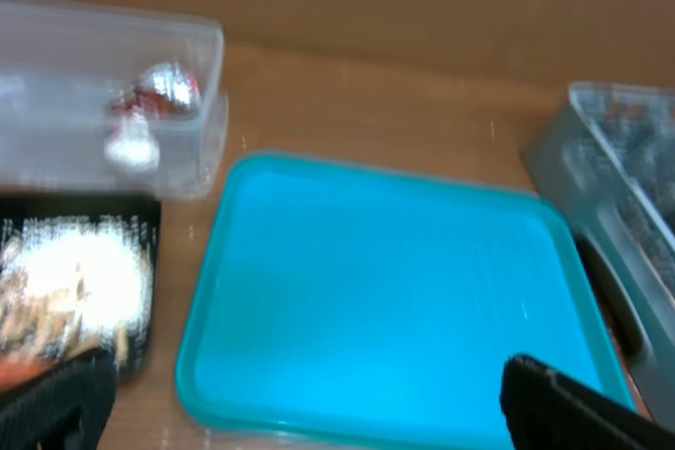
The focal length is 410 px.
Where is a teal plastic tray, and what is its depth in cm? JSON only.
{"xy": [388, 279], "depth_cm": 42.6}
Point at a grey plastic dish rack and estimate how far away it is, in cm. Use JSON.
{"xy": [640, 231], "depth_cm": 40.5}
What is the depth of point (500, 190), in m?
0.532
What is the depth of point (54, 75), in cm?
52.7
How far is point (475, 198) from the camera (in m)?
0.502
